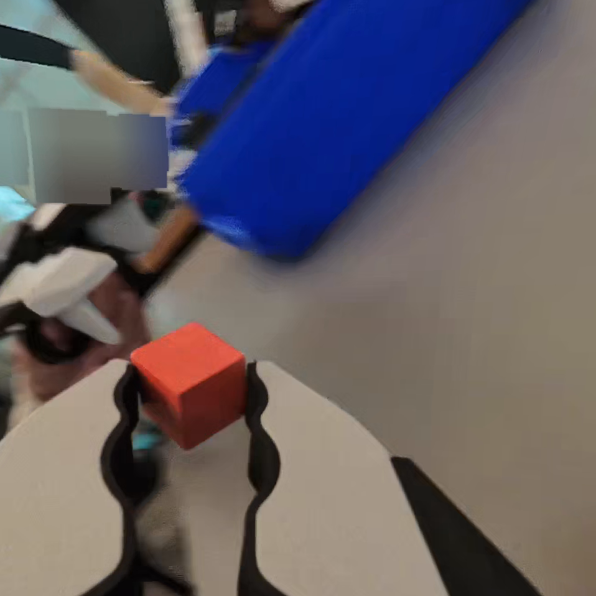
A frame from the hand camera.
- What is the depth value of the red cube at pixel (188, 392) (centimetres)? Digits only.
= 10.9
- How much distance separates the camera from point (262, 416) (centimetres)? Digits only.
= 10.3
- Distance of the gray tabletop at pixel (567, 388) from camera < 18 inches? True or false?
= true
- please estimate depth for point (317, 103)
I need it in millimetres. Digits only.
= 413
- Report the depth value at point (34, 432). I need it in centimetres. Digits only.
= 8.7
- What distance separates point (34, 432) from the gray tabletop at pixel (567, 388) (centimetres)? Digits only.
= 17.9
